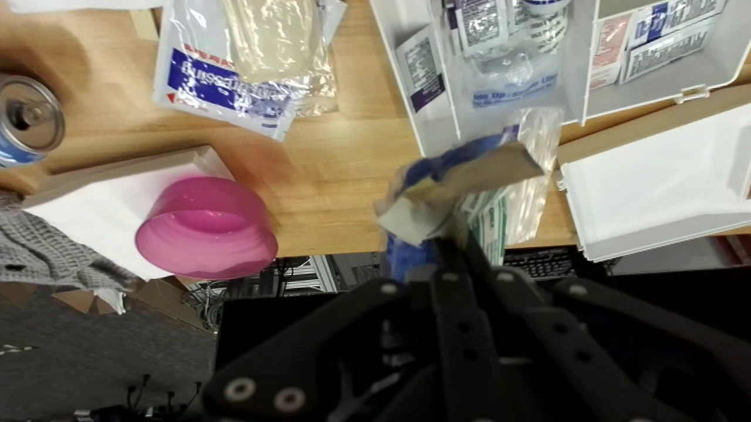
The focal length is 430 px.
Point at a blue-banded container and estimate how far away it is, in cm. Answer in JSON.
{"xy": [32, 119], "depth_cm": 30.6}
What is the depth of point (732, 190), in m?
0.474
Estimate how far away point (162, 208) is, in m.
0.342
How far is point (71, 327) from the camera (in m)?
2.988
